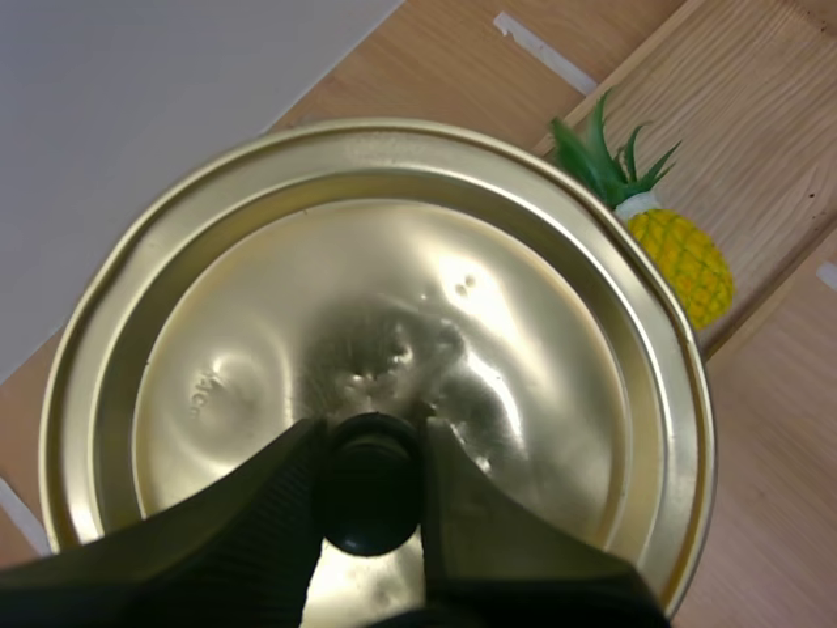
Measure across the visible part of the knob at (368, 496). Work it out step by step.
Real size ~ 3.2 cm
Edge pixels: (368, 414), (368, 556)
Size in the image = 556 - 414 = 142 px
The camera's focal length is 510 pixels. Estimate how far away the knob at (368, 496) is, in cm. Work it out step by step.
Depth = focal length * real size / size in the image = 510 * 3.2 / 142 = 11.5 cm
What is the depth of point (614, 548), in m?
0.14
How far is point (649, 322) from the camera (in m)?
0.13
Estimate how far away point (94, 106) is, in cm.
36.3
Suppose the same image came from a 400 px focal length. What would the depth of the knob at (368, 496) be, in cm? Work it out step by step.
Depth = focal length * real size / size in the image = 400 * 3.2 / 142 = 9.0 cm
